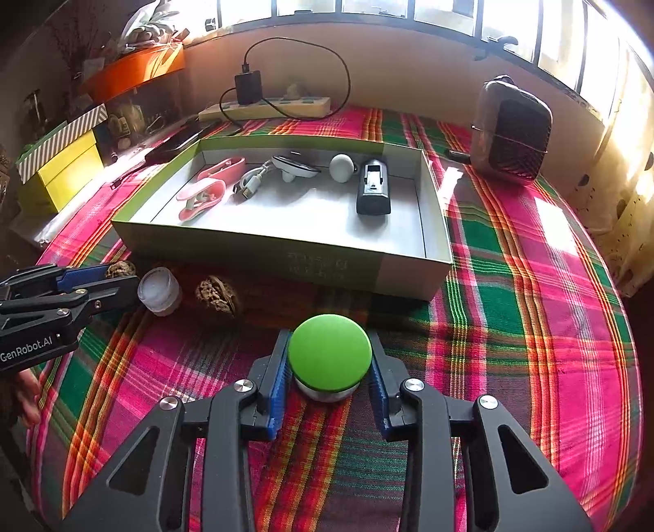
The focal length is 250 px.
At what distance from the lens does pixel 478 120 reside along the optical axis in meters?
0.225

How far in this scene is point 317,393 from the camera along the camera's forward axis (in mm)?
92

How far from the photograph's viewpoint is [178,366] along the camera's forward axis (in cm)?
11.6

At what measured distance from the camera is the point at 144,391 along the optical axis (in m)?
0.104

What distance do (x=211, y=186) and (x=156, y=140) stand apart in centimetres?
38.6

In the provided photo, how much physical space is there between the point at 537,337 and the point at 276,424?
17.2cm

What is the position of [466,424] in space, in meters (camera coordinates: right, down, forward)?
(0.046, 0.048, 0.061)

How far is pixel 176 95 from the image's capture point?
420 millimetres

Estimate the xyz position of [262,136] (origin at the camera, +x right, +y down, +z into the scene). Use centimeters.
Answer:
(-6.3, -13.9, 22.2)

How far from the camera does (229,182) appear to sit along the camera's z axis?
22.2 centimetres

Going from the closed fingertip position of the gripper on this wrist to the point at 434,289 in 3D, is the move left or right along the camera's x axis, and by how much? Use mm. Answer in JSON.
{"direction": "right", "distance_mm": 61}

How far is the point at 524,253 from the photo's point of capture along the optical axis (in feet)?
0.574

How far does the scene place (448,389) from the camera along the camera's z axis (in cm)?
11.0

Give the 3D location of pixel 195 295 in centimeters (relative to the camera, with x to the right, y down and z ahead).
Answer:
(-6.9, 1.1, 12.2)

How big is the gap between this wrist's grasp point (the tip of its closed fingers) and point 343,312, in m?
0.020

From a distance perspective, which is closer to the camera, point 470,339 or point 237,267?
point 470,339

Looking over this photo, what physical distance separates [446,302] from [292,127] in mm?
325

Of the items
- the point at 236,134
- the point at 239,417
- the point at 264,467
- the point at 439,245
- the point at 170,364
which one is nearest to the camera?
the point at 239,417

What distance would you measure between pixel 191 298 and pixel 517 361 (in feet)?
0.688

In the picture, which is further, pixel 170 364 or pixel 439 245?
pixel 439 245

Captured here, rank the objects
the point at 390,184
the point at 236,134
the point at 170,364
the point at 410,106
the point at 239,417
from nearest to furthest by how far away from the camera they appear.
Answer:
the point at 239,417
the point at 170,364
the point at 390,184
the point at 236,134
the point at 410,106

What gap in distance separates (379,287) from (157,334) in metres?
0.138

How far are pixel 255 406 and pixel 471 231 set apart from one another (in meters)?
0.206

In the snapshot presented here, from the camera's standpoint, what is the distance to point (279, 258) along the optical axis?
13.7cm

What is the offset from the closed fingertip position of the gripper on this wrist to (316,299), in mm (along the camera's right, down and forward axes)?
(-6, -22, 16)

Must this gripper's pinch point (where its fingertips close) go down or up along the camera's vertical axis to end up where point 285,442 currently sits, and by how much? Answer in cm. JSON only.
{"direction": "down", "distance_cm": 4.1}

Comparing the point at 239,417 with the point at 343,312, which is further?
the point at 343,312
